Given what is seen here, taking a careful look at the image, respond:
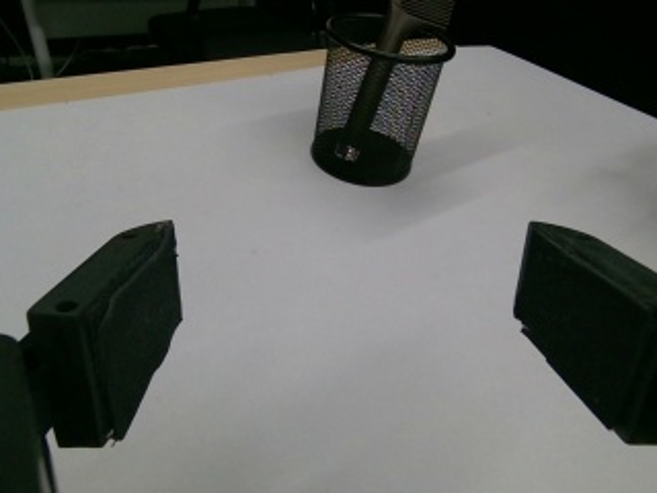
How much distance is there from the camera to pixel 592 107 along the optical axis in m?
0.54

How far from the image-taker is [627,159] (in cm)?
44.8

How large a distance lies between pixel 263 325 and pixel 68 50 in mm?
2058

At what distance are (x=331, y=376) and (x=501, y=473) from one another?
0.276ft

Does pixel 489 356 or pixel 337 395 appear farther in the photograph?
pixel 489 356

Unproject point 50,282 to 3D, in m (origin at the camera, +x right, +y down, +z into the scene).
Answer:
(-0.144, 0.019, 0.227)

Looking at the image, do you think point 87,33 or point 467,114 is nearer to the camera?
point 467,114

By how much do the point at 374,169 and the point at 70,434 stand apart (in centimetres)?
28.7

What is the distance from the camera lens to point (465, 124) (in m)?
0.45

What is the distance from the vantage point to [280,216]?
0.977 ft

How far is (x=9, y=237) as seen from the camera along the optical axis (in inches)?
9.65

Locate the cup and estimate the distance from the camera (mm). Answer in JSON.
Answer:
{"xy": [378, 97], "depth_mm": 296}

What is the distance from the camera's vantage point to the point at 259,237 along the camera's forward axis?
0.28 meters

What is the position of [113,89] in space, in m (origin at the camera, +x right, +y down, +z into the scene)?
(-0.213, -0.156, 0.437)

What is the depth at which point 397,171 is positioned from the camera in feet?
1.12

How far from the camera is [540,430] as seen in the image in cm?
21.0

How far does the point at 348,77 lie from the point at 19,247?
222mm

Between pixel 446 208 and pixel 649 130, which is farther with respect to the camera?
pixel 649 130
